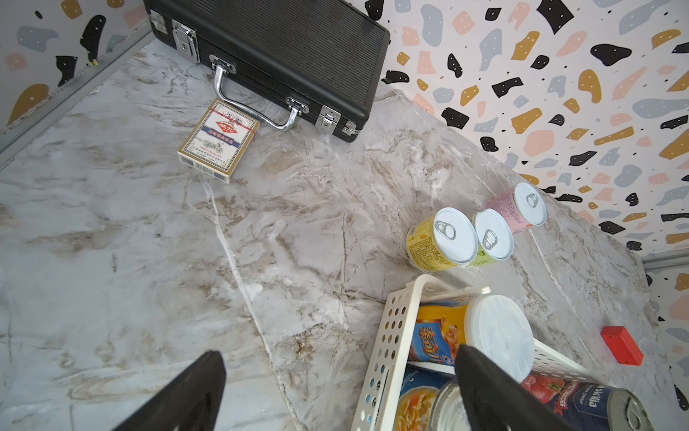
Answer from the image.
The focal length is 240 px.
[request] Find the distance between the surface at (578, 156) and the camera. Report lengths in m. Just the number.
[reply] 0.499
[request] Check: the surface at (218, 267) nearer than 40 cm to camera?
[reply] Yes.
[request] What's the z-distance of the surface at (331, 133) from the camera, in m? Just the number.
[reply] 0.365
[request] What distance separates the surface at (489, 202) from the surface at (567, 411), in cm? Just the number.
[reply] 29.5
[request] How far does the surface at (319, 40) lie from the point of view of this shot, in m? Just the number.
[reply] 0.346
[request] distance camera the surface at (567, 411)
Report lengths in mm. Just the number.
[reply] 290
